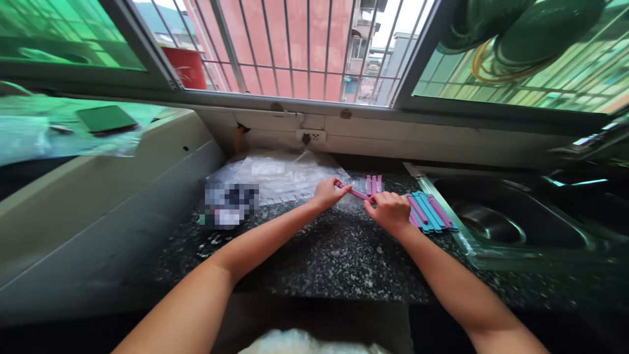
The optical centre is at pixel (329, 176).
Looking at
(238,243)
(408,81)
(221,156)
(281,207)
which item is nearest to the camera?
(238,243)

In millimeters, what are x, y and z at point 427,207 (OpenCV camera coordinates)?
(277, 115, 436)

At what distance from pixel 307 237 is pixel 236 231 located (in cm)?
16.1

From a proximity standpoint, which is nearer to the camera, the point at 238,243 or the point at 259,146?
the point at 238,243

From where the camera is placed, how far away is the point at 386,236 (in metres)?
0.38

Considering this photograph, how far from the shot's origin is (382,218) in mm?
323

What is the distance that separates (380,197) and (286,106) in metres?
0.49

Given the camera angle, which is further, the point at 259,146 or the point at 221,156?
the point at 259,146

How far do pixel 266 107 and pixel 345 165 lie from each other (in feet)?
1.27

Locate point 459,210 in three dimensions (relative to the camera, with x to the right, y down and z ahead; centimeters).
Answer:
(53.5, 18.5, 63.6)

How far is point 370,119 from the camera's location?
0.56 metres

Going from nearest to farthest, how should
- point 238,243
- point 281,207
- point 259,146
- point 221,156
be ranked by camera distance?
point 238,243
point 281,207
point 221,156
point 259,146

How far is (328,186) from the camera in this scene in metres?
0.36

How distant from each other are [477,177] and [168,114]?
3.493 ft

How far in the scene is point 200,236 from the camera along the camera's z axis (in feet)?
1.12

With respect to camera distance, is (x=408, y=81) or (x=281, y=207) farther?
(x=408, y=81)

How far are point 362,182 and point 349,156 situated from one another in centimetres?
22.1

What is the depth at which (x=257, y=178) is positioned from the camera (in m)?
0.49

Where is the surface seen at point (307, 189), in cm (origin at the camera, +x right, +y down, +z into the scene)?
(-6.7, 5.3, 48.3)

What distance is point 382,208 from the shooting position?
1.056ft

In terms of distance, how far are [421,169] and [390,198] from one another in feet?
1.32

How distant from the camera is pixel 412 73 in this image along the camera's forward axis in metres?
0.48

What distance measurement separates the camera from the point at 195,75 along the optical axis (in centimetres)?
88.3
